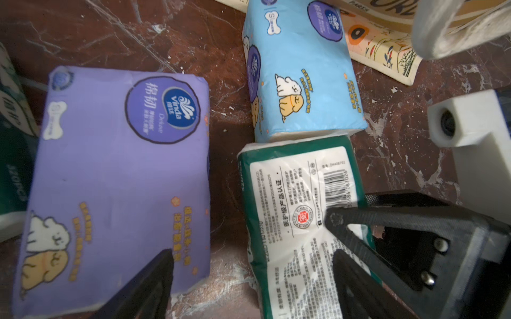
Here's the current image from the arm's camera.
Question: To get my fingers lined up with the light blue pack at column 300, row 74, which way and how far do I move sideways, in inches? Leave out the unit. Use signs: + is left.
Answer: -1.6

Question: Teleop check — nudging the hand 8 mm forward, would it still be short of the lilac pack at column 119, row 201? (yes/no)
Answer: Yes

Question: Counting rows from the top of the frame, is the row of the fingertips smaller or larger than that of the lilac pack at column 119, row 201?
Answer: Larger

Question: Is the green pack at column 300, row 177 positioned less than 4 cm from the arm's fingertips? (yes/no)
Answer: No

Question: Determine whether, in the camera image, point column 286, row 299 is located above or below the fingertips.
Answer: Below

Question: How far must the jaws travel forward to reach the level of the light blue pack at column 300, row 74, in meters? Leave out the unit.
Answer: 0.107

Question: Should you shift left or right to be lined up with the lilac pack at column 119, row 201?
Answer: left

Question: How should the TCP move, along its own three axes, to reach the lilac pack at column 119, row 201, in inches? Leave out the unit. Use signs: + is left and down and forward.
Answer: [3.0, -0.9, 0.7]

